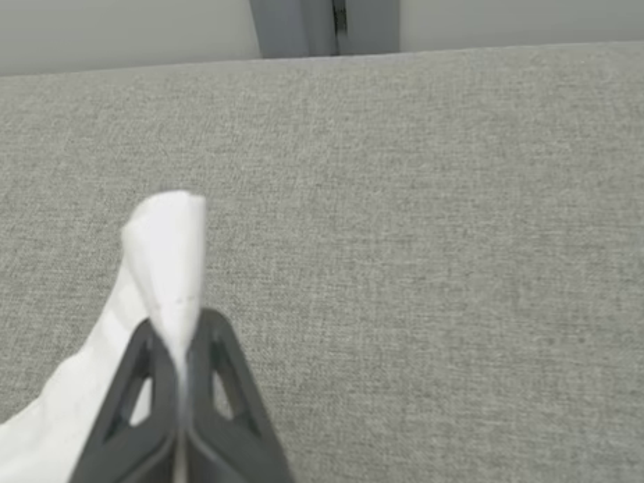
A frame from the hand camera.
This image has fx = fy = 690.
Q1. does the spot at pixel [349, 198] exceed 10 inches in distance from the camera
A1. Nope.

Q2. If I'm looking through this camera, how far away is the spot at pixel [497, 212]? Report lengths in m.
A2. Approx. 0.214 metres.

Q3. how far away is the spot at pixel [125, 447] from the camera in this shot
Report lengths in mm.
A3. Approx. 73 millimetres.

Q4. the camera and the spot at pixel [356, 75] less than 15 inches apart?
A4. Yep.

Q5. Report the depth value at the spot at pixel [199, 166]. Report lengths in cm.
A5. Approx. 23.3 centimetres.

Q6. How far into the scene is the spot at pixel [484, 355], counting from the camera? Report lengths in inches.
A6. Approx. 7.3 inches.

